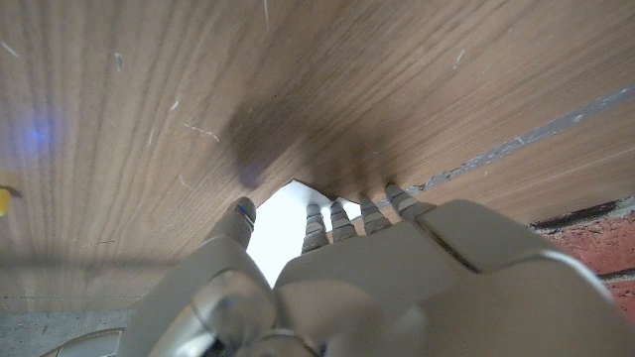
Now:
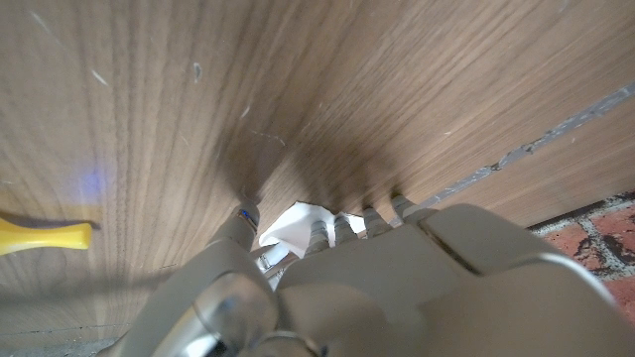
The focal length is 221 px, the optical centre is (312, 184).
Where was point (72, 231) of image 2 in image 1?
out of view
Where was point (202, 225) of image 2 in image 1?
[138, 204]
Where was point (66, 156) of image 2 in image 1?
out of view
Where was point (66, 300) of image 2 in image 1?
out of view
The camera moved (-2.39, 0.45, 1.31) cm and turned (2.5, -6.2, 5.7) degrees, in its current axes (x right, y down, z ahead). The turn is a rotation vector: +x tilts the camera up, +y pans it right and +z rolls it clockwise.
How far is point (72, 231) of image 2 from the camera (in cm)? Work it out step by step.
In image 1: out of view, so can't triangulate
Depth ≈ 10.8 cm
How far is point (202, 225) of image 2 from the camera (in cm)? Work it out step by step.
In image 1: (138, 204)
Lens distortion: small
Without the rotation = (138, 204) rotated by (-2.5, 6.2, -5.7) degrees = (176, 227)
Disparity in x = 176 - 202 = -26 px
Pixels from centre = 176 - 312 = -136 px
Depth = (focal length × move right - pixels from centre × move ahead) / disparity = (221 × (-2.39) - (-136) × 1.31) / (-26) = (-528.19 - (-178.16)) / (-26) = -350.03 / (-26) = 13.5 cm
